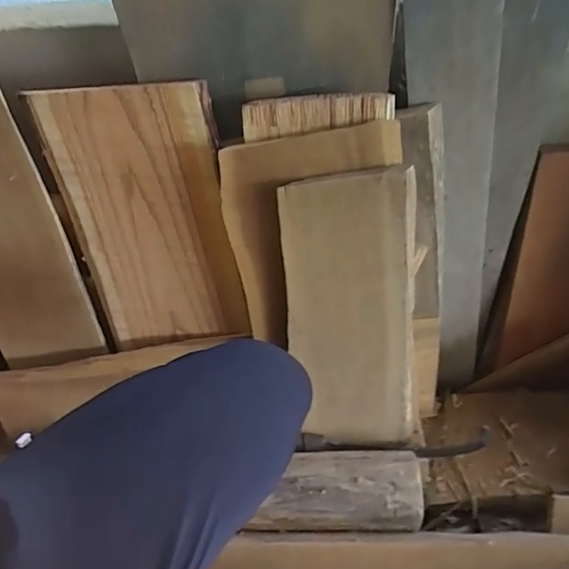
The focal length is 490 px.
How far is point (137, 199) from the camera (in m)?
0.663
